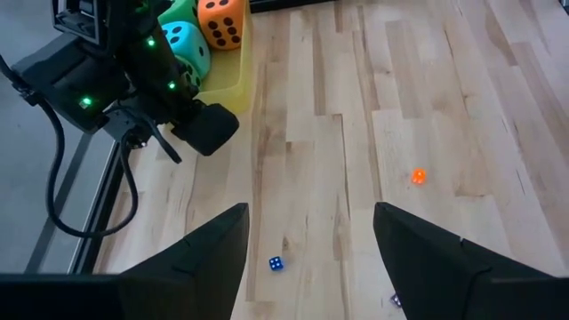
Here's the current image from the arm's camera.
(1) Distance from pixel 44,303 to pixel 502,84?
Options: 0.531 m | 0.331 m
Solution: 0.531 m
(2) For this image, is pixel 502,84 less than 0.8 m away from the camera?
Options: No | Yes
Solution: Yes
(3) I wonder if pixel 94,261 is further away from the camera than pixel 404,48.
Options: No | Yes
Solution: No
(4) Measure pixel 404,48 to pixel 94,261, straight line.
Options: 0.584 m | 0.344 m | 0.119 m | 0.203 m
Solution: 0.584 m
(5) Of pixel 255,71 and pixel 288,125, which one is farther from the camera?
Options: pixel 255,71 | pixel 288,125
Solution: pixel 255,71
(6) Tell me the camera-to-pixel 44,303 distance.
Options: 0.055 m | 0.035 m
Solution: 0.035 m
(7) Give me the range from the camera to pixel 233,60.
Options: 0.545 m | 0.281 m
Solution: 0.545 m
